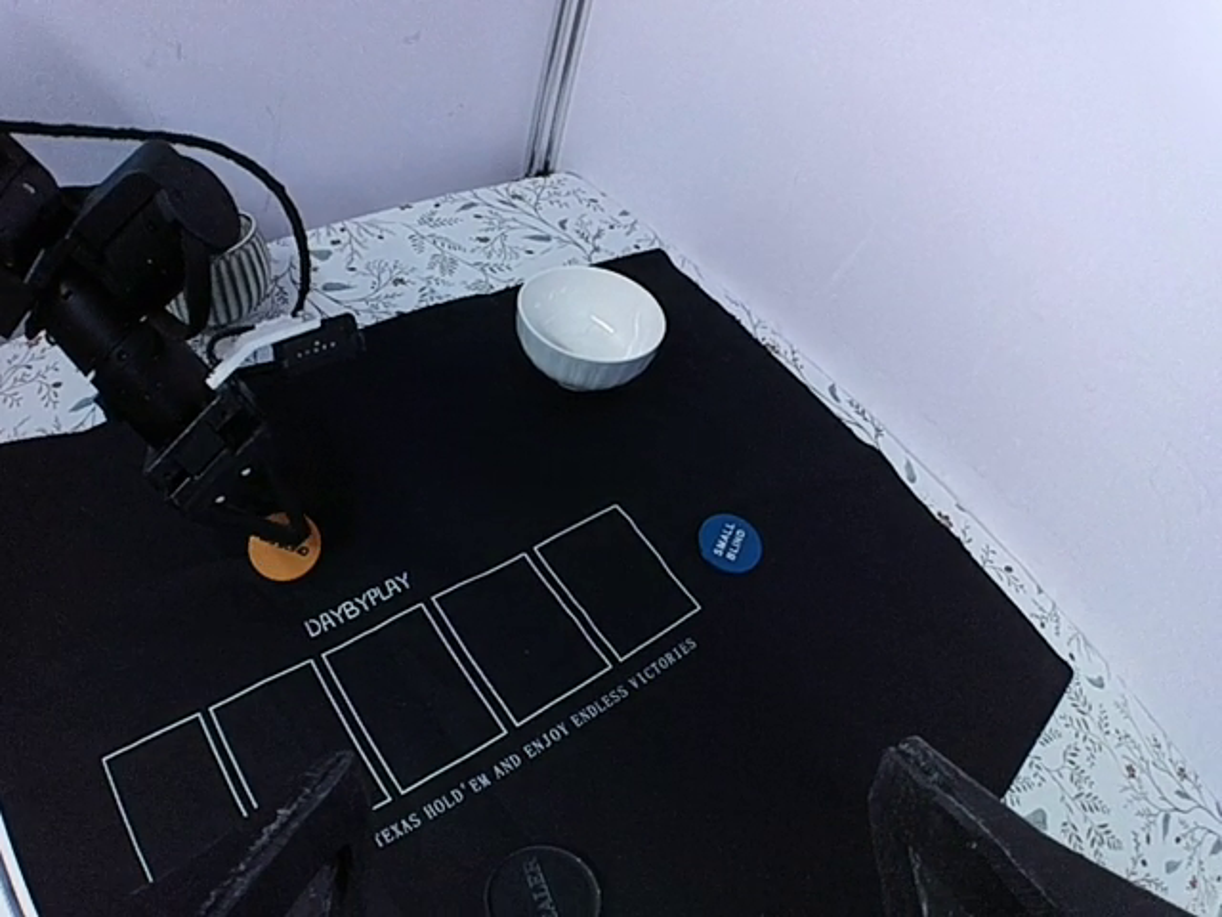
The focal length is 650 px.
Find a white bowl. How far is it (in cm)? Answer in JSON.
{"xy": [592, 325], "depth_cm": 54.0}
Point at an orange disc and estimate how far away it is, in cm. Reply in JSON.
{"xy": [281, 564], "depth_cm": 36.8}
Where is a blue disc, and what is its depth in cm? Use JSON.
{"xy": [732, 545], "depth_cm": 45.9}
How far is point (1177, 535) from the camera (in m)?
0.387
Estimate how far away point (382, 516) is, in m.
0.411
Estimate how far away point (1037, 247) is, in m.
0.413
